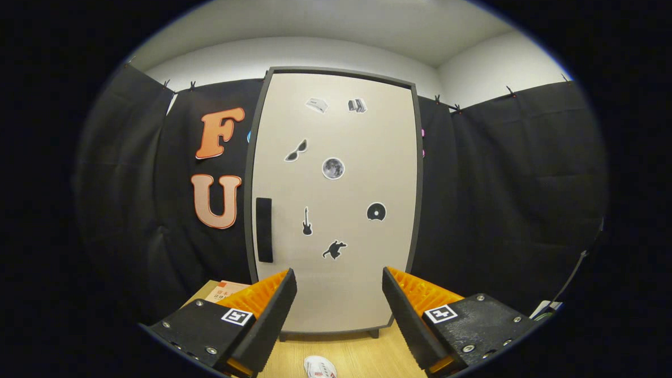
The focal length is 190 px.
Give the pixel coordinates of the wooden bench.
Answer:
[358, 351]

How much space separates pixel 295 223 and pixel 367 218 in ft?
0.483

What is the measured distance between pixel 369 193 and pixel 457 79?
192.2cm

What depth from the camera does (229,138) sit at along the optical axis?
83.8 centimetres

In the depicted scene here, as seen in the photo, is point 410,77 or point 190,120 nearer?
point 190,120

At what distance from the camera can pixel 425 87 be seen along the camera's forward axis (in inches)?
50.08

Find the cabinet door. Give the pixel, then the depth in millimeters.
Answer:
(333, 204), 366 millimeters

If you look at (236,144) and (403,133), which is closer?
(403,133)

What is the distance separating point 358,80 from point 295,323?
0.735 m

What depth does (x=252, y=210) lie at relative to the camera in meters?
0.341

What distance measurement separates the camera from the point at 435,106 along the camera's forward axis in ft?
3.430

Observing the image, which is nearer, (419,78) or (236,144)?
(236,144)

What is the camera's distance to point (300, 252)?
0.355 meters

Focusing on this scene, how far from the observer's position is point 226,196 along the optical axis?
2.688 ft

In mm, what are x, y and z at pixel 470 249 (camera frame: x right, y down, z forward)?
(834, 424, 870)

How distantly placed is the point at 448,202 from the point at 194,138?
1585 mm

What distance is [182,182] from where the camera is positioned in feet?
2.549

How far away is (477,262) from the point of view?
0.797 metres

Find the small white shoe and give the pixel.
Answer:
(320, 373)

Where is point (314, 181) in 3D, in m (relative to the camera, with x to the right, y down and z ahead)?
(-0.041, -0.016, 0.361)
